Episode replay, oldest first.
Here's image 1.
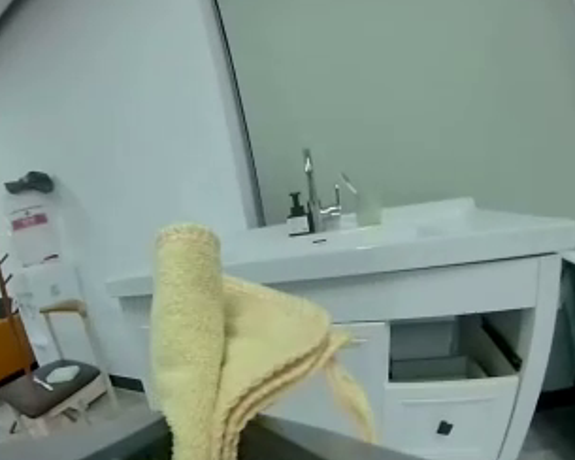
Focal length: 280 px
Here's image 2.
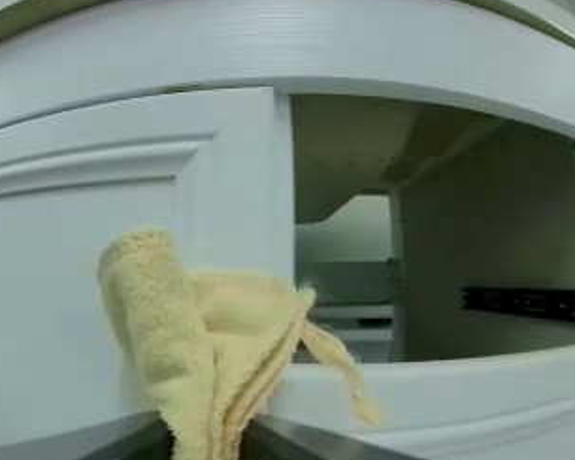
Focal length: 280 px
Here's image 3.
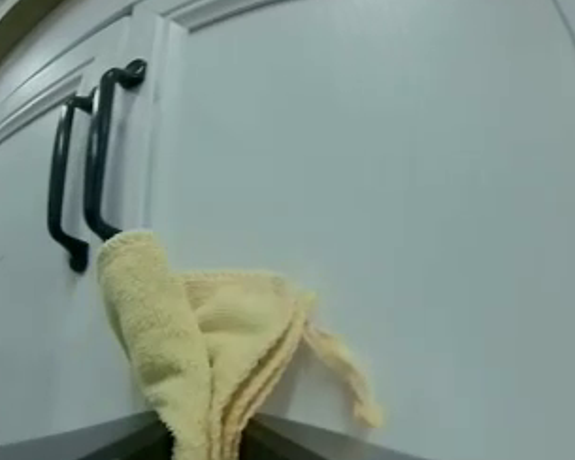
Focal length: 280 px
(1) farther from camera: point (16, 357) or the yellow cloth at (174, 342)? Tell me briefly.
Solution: Point (16, 357) sits farther back.
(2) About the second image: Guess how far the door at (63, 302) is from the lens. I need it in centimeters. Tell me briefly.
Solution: About 11.9 centimetres from the camera.
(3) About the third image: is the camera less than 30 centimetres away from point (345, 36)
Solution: yep
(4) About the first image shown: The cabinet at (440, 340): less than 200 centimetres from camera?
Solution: yep
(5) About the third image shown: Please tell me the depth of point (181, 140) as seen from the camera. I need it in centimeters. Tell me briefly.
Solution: Roughly 13.7 centimetres.
